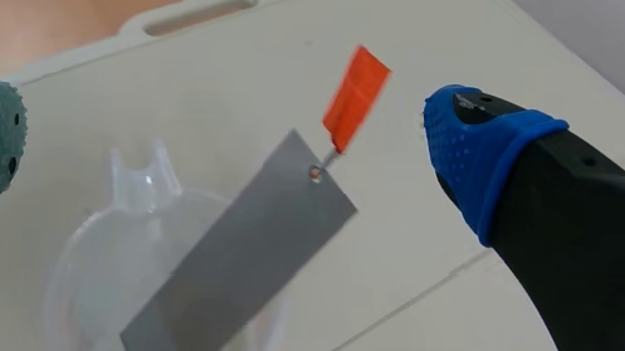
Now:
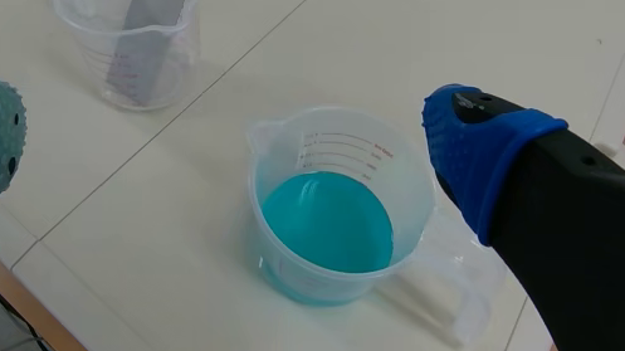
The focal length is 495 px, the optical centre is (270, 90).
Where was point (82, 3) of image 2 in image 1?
[116, 253]
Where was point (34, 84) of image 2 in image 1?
[43, 291]
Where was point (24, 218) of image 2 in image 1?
out of view
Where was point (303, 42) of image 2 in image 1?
out of view
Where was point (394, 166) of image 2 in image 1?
out of view
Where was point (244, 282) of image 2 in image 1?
out of view
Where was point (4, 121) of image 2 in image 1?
on the gripper
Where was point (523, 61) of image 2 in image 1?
out of view
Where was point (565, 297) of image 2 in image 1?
on the gripper
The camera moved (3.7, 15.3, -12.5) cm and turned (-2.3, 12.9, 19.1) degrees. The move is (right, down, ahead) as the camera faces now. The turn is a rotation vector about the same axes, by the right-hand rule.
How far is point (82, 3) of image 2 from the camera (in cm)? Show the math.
Same point in image 1: (116, 253)
Lens distortion: small
With the camera's turn undone = (116, 253) rotated by (2.3, -12.9, -19.1) degrees = (54, 308)
Shift in y = 308 − 3 = 305 px
Pixels from centre = 308 − 90 = 218 px
Depth = (focal length × move down − pixels from centre × move ahead) ÷ shift = (495 × 15.3 − 218 × (-12.5)) ÷ 305 = (7573.5 − (-2725)) ÷ 305 = 10298.5 ÷ 305 = 33.8 cm
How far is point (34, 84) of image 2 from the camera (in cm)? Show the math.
Same point in image 1: (43, 291)
Lens distortion: small
With the camera's turn undone = (43, 291) rotated by (2.3, -12.9, -19.1) degrees = (-12, 380)
Shift in y = 380 − 84 = 296 px
Pixels from centre = 380 − 90 = 290 px
Depth = (focal length × move down − pixels from centre × move ahead) ÷ shift = (495 × 15.3 − 290 × (-12.5)) ÷ 296 = (7573.5 − (-3625)) ÷ 296 = 11198.5 ÷ 296 = 37.8 cm
